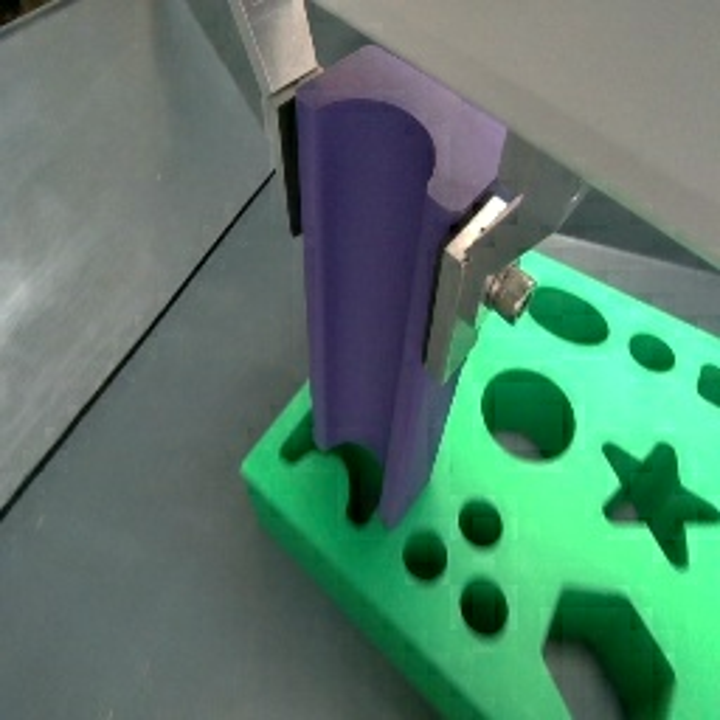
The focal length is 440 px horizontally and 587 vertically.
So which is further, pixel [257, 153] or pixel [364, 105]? pixel [257, 153]
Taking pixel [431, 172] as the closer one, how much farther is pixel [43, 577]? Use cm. 14.3
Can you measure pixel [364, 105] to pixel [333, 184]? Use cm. 2.3
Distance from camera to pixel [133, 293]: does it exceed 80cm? No
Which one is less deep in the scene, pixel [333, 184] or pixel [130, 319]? pixel [333, 184]
